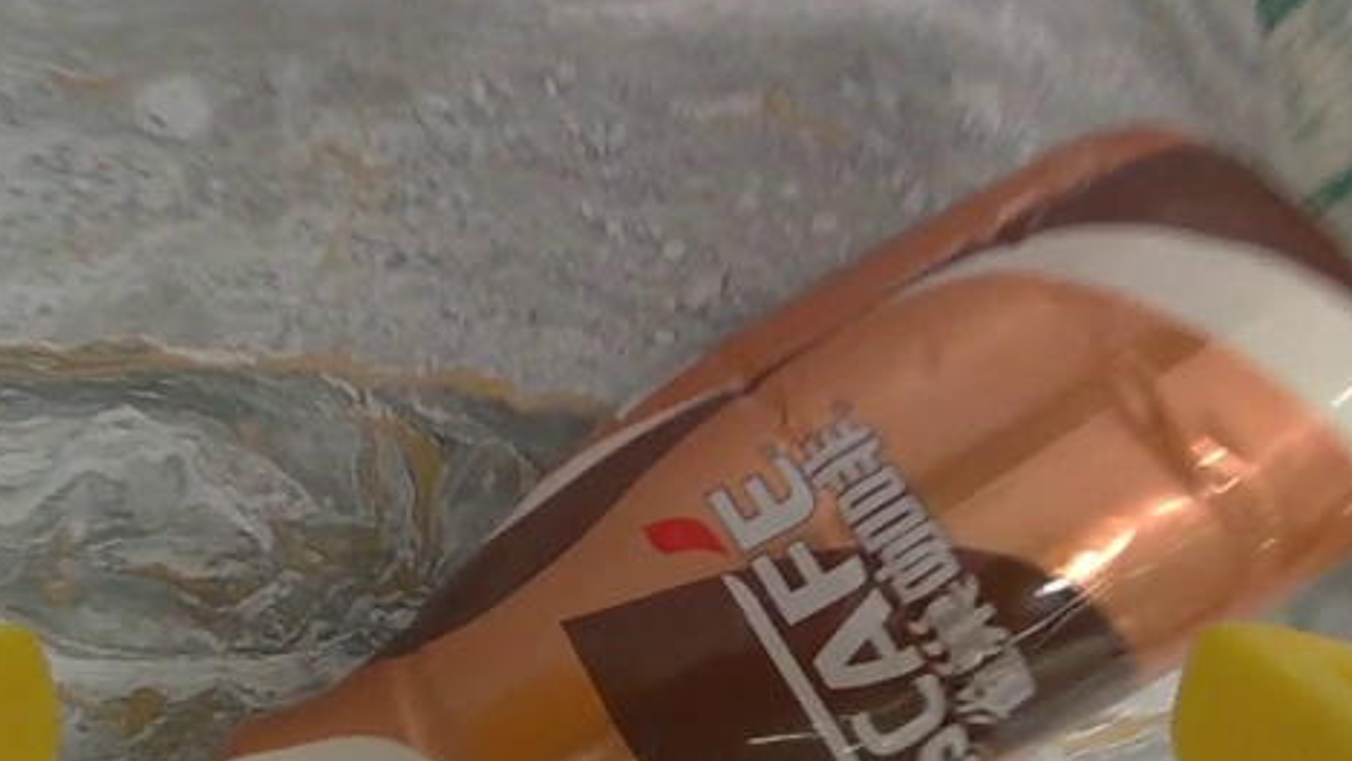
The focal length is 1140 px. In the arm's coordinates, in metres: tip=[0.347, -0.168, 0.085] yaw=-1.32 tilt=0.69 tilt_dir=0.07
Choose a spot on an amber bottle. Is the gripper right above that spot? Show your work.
Amber bottle: pixel (900, 526)
Where the gripper would land: (580, 660)
Error right in the picture: about 0.030 m
Error up in the picture: about 0.013 m
Picture right, in the arm's axes = (cos(yaw), sin(yaw)) = (cos(-1.32), sin(-1.32)) = (0.248, -0.969)
Picture up, in the arm's axes = (-sin(yaw), cos(yaw)) = (0.969, 0.248)
Move = error right * picture right + error up * picture up = 0.030 * (0.248, -0.969) + 0.013 * (0.969, 0.248) = (0.020, -0.026) m
New position = tip + move = (0.347, -0.168) + (0.020, -0.026) = (0.367, -0.194) m
Length of the move = sqrt(0.020^2 + (-0.026)^2) = 0.033 m
Lined up (within 0.02 m)? 0.033 >= 0.02, so no
